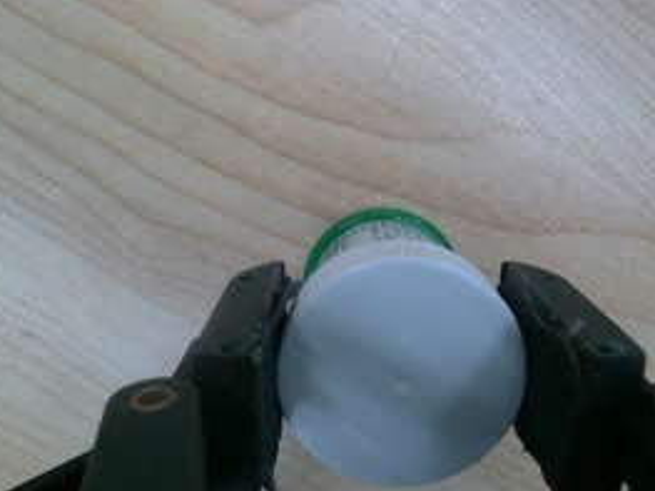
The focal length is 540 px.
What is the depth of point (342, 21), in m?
0.121
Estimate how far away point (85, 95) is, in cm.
12.6
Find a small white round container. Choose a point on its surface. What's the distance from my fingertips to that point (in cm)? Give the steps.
Where the fingertips would meet: at (393, 307), depth ≈ 11.2 cm
Small white round container: at (399, 357), depth ≈ 8.4 cm
Ahead = object depth - fingertip depth = 8.4 - 11.2 = -2.8 cm
Right of the fingertips ≈ -0.1 cm
Down from the fingertips ≈ 0.6 cm
Distance = sqrt(ahead^2 + right^2 + down^2) = sqrt((-2.8)^2 + (-0.1)^2 + 0.6^2) = 2.9 cm
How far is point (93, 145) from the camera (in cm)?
12.9
